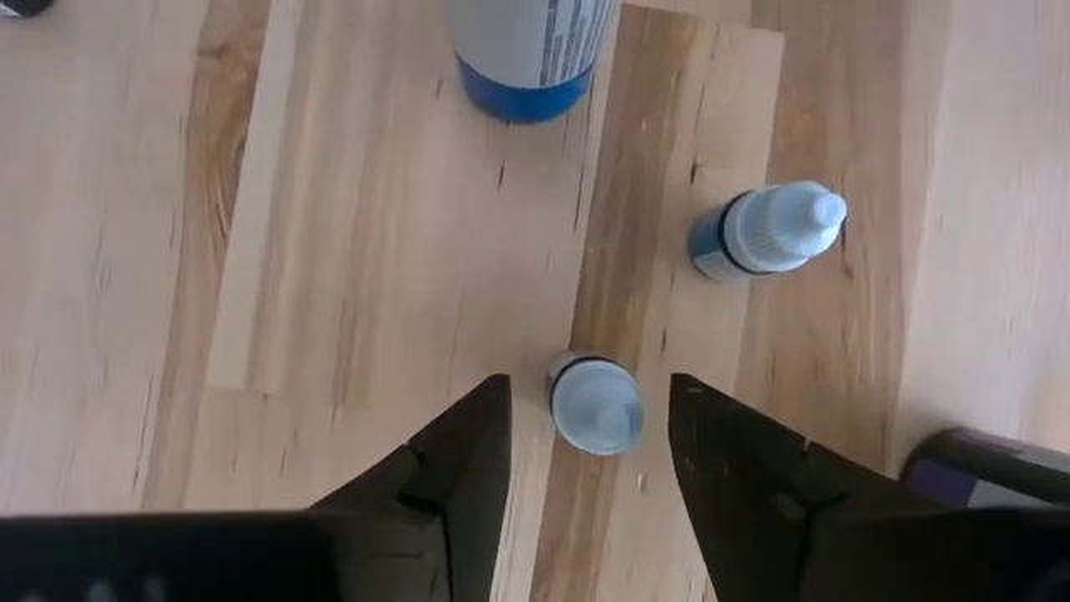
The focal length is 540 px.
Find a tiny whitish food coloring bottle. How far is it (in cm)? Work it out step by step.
Position in the image: (771, 231)
Endpoints: (761, 189), (775, 273)
Size in pixels = sqrt((775 - 761)^2 + (273 - 189)^2) = 85 px
Actual size: about 1.7 cm
Depth = focal length * actual size / size in pixels = 540 * 1.7 / 85 = 10.8 cm
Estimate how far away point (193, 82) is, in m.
0.13
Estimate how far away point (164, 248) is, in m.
0.13
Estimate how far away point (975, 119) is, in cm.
14.3
